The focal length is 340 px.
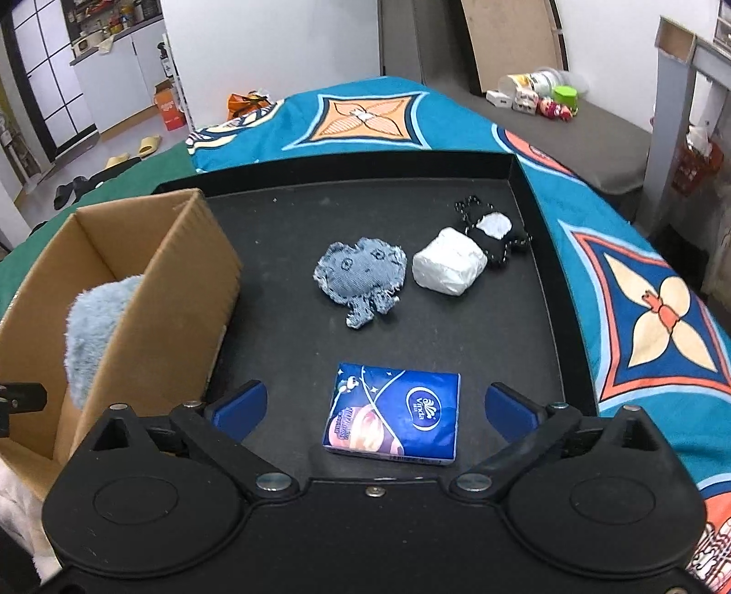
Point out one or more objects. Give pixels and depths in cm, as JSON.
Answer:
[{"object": "patterned teal blanket", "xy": [639, 283], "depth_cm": 23.0}, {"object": "black tray", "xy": [457, 329], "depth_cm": 22.2}, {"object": "black-and-white plush", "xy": [491, 231], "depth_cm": 24.8}, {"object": "blue tissue pack", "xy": [395, 418], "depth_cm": 17.0}]

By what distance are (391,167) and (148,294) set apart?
25.1cm

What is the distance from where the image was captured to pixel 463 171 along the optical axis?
0.311 meters

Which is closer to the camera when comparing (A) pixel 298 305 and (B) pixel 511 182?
(A) pixel 298 305

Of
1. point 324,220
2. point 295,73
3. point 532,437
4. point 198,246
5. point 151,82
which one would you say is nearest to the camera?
point 532,437

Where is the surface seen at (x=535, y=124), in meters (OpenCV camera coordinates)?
(0.274, -0.301, 0.481)

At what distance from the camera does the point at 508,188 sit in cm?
30.5

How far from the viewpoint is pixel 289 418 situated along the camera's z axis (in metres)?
0.194

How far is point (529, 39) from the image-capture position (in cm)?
55.6

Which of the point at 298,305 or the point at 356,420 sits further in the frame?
the point at 298,305

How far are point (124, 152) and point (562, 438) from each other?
2319mm

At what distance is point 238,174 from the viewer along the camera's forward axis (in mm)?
326

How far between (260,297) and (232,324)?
0.031 meters

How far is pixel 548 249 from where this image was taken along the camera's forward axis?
0.227 m

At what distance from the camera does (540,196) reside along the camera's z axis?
11.74 inches

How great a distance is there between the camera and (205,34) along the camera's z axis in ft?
2.962

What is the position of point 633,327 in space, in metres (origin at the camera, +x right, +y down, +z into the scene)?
(0.202, 0.021, 0.210)

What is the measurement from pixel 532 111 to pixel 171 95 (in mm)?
1879
